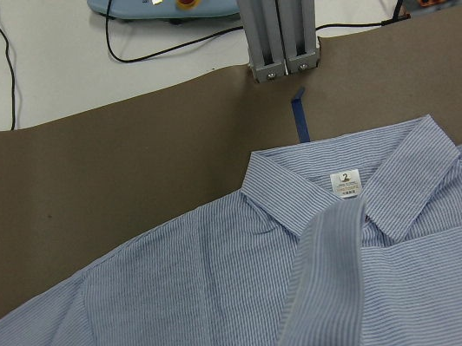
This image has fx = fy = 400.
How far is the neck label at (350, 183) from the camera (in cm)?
37.2
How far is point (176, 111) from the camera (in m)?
0.429
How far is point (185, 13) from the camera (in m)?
0.567
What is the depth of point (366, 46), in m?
0.406
